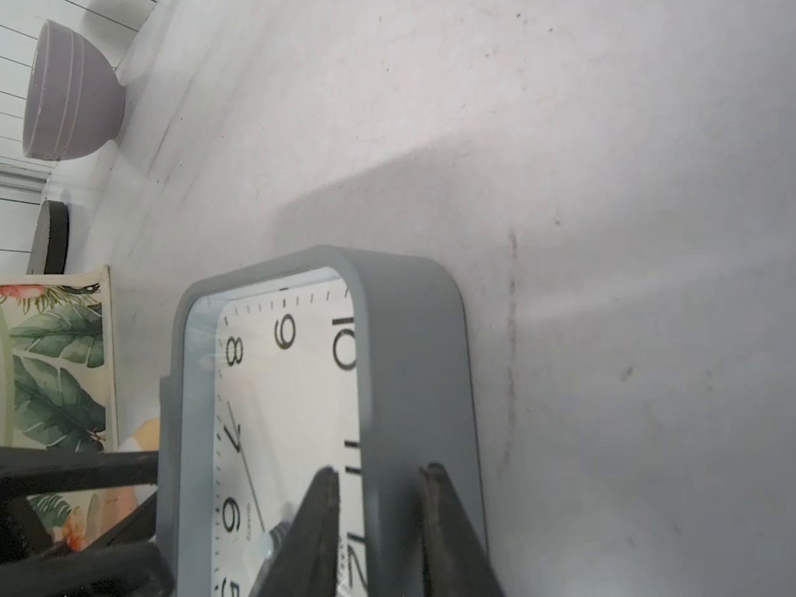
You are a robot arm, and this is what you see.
Operator: does the gripper's pointing line pass within 4.9cm of the clock @ (289, 366)
Robot: Yes
Operator: If the gripper moves 6.9cm in the direction it points, is it still short of the clock @ (289, 366), or not?
Robot: No
